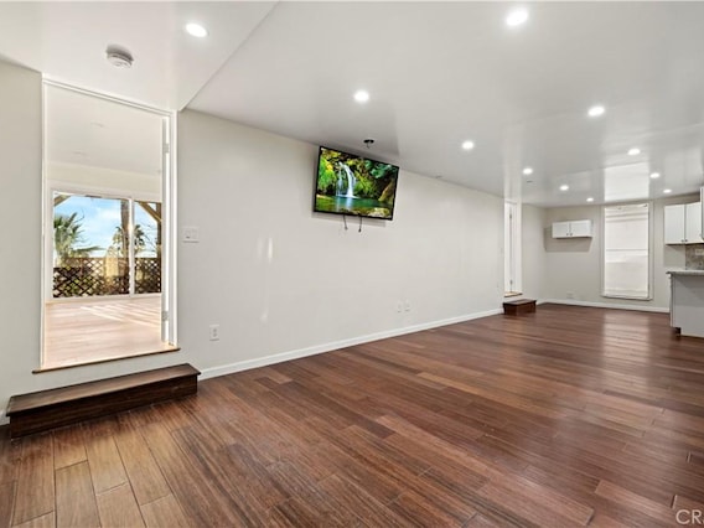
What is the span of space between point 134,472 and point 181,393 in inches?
41.0

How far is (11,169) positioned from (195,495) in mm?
2530

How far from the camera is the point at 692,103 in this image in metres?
2.78

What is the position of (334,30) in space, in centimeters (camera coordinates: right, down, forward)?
(-10, -138, 202)

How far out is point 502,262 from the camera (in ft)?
23.6

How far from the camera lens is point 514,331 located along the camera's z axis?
5.26 meters

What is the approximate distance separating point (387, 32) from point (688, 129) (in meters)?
3.52

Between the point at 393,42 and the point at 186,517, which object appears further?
the point at 393,42

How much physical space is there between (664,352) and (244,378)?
4902 mm

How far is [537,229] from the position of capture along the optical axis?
8.59m

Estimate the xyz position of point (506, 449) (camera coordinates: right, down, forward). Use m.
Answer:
(0.92, 1.10, 1.98)

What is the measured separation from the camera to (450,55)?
87.6 inches

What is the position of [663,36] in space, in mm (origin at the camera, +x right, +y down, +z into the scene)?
(1877, -1368, 1953)

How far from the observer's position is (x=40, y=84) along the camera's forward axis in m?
2.57

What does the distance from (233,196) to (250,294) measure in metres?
1.02

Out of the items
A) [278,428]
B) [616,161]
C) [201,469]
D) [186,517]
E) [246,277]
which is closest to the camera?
[186,517]

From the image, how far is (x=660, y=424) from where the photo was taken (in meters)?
2.22

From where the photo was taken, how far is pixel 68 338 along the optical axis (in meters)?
3.91

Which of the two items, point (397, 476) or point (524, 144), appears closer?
point (397, 476)

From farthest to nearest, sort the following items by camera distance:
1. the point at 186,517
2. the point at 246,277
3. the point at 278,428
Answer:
the point at 246,277 → the point at 278,428 → the point at 186,517

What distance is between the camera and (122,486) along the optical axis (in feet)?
5.75

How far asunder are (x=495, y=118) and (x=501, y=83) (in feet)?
2.34
